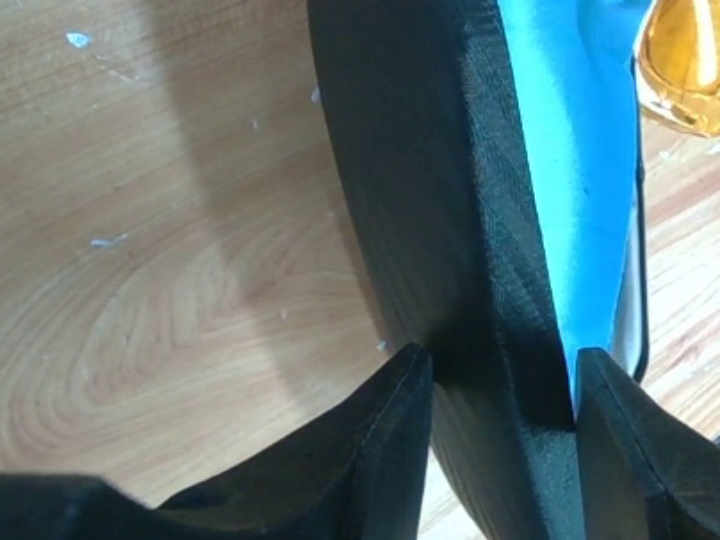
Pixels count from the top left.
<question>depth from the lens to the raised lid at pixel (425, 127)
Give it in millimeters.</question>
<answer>About 117 millimeters</answer>
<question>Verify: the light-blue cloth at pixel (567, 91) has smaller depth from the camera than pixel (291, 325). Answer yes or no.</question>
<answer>Yes</answer>
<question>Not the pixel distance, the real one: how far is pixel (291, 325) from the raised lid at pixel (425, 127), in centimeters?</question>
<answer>About 8.9 centimeters</answer>
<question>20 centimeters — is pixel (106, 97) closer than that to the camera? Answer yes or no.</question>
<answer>Yes</answer>
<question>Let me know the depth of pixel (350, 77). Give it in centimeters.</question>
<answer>About 13.4 centimeters</answer>
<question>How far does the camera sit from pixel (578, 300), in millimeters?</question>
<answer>About 187 millimeters</answer>
